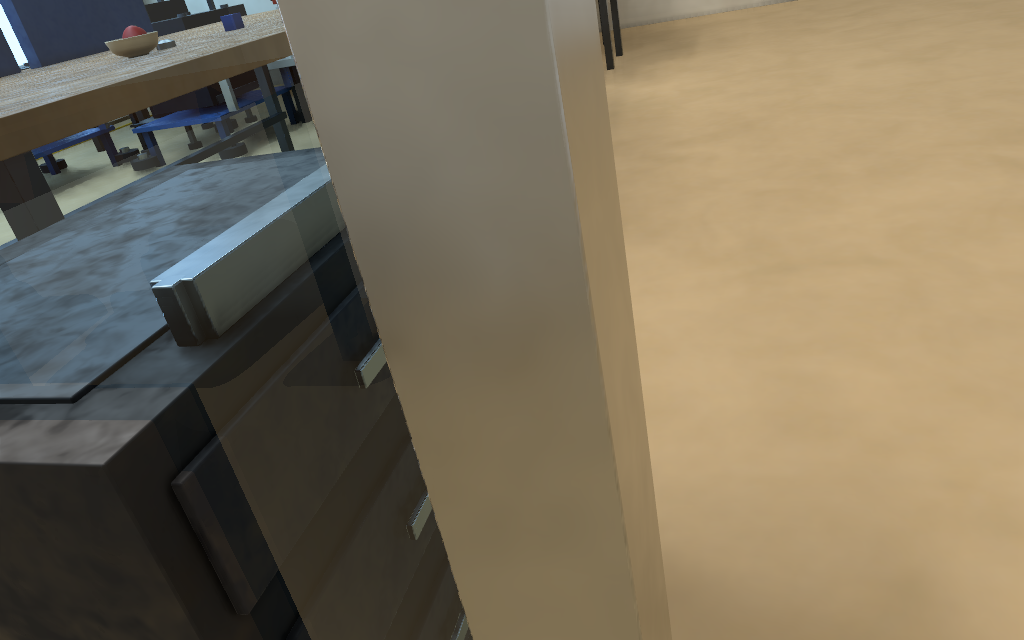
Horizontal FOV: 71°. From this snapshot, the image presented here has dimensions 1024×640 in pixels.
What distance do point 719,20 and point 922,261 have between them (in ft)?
16.544

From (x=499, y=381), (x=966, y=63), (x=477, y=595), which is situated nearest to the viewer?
(x=499, y=381)

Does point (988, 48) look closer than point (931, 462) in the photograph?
No

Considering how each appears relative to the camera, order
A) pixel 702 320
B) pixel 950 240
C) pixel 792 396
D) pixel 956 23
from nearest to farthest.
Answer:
pixel 792 396
pixel 702 320
pixel 950 240
pixel 956 23

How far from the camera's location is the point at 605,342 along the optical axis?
0.317m

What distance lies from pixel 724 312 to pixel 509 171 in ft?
5.414

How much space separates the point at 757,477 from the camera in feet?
4.250

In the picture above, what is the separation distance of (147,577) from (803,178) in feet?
8.324

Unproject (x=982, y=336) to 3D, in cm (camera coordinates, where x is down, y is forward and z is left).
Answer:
(3.5, 154.3, -100.4)

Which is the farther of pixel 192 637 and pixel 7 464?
pixel 192 637

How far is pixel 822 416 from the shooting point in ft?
4.624

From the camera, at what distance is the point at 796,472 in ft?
4.228

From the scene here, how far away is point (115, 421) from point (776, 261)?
73.83 inches

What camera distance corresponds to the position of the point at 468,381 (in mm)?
327

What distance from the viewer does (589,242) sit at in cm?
29.2

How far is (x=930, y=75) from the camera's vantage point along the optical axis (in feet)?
11.290

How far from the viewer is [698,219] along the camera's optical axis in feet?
7.879

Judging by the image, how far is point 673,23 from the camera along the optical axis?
6591 mm

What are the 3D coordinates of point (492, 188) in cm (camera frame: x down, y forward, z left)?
(-5.1, 27.8, 0.7)

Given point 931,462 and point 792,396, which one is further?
point 792,396

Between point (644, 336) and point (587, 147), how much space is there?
1538 mm

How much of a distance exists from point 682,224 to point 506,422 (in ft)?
7.095

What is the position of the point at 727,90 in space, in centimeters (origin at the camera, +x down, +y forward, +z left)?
(-124.6, 392.7, -117.0)
